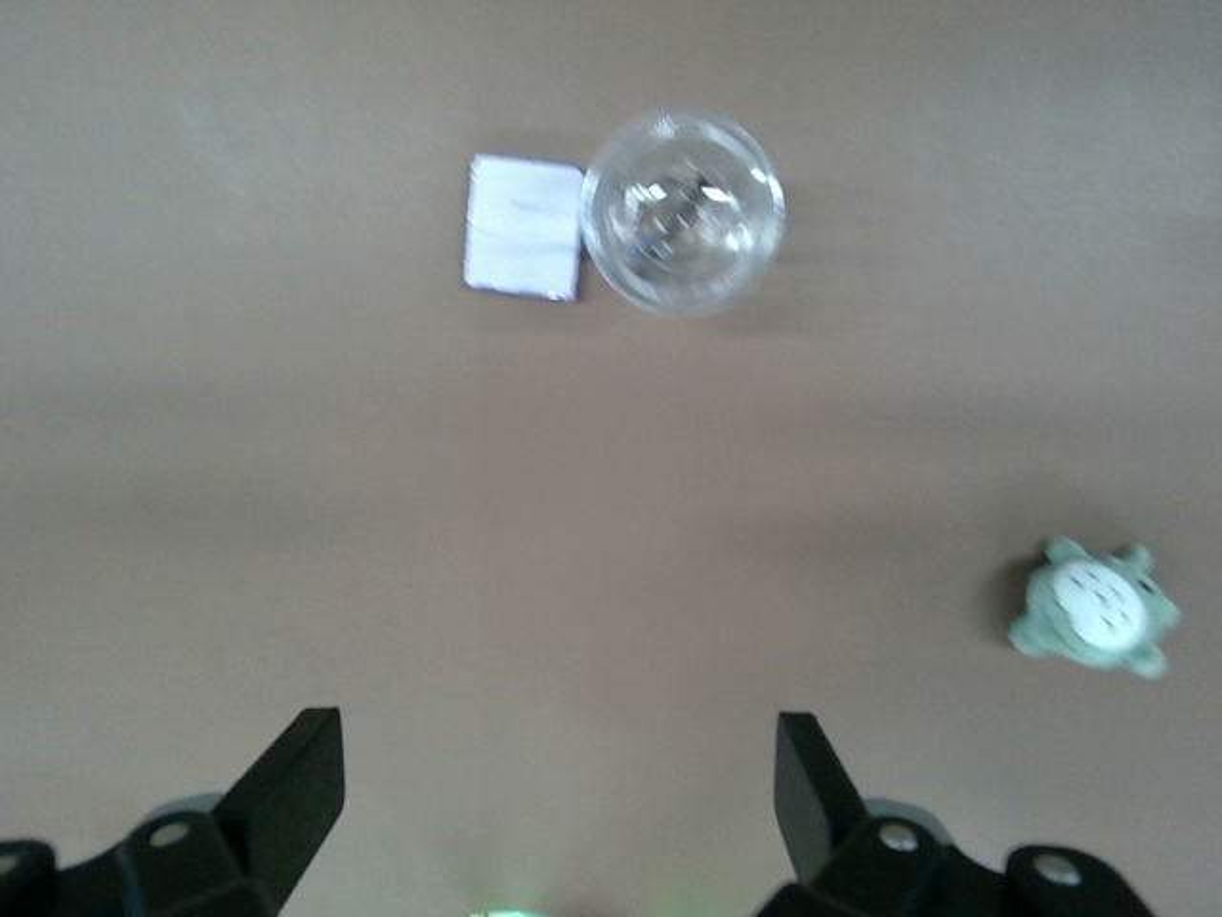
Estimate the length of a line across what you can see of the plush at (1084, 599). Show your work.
Real size ≈ 11.6 cm
Endpoints: (1027, 589), (1179, 618)
Apparent size = √((1179 − 1027)² + (618 − 589)²) = 155 px
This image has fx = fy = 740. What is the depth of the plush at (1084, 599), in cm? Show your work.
Distance from the camera = focal length × real size / apparent size = 740 × 11.6 / 155 = 55.4 cm
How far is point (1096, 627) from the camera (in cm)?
50.6
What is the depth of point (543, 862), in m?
0.652
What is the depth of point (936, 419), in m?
0.537
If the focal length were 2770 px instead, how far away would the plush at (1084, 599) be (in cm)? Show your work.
Distance from the camera = focal length × real size / apparent size = 2770 × 11.6 / 155 = 207.3 cm
